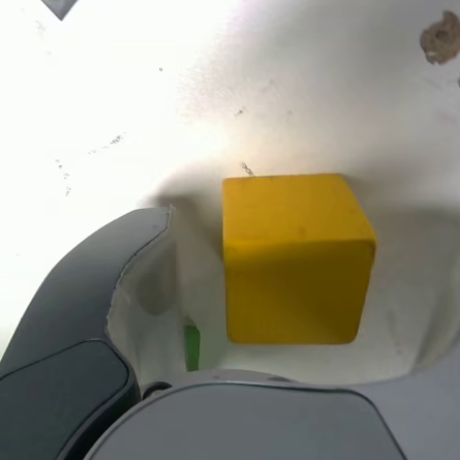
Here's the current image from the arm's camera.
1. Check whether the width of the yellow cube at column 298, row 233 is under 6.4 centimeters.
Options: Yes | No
Yes
